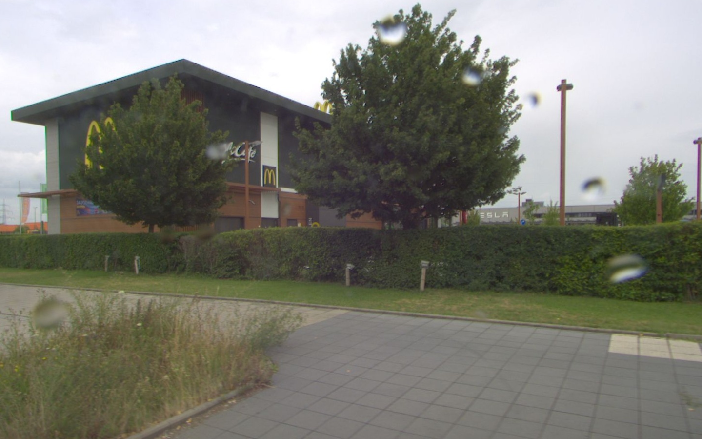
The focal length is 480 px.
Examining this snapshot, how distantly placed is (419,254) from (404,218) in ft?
3.05

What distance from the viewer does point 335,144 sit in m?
10.5

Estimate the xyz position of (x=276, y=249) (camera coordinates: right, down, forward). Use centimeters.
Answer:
(-213, 83, 1348)

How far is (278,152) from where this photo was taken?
31131 millimetres

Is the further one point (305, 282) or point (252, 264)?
point (252, 264)

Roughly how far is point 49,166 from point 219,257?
76.1 ft

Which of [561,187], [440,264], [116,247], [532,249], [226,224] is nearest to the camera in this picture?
[532,249]

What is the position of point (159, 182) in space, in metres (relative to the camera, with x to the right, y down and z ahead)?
(-6.58, -1.22, 16.33)

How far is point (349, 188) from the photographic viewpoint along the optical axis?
9846 mm

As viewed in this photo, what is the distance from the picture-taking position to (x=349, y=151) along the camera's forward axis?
1008cm

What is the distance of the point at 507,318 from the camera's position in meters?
7.23

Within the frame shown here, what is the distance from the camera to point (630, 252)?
30.4ft

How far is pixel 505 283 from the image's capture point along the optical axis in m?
10.5

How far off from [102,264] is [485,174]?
14510 mm

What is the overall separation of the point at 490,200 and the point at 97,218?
24.7 m

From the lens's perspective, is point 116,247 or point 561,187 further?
point 116,247

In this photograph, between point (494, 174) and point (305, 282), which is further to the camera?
point (305, 282)

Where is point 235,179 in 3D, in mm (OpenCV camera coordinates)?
(-6700, -2183, 27684)

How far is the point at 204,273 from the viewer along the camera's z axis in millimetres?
15142

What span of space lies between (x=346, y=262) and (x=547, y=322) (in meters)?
5.98

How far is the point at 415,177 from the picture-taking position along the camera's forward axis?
10.5 m

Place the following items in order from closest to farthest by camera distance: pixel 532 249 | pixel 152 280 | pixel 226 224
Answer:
pixel 532 249 → pixel 152 280 → pixel 226 224

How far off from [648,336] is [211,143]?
585 inches
